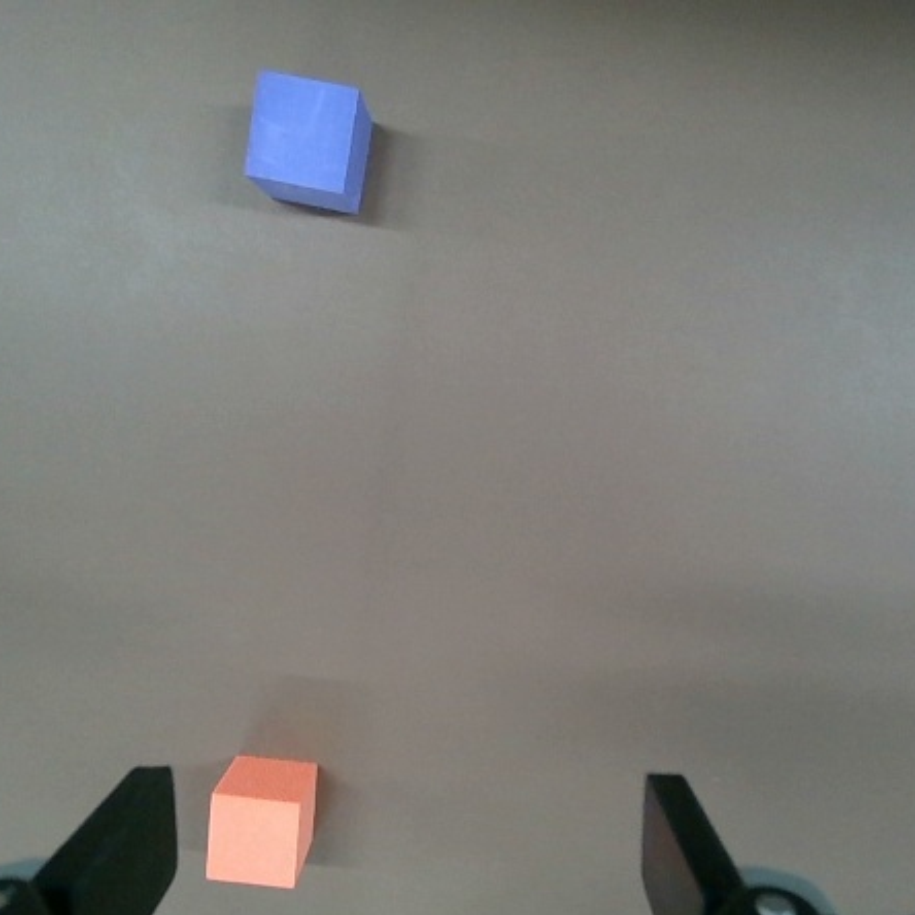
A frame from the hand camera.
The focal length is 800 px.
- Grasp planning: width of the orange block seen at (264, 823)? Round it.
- Approximately 7 cm.
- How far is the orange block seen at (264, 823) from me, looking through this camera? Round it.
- Approximately 53 cm.
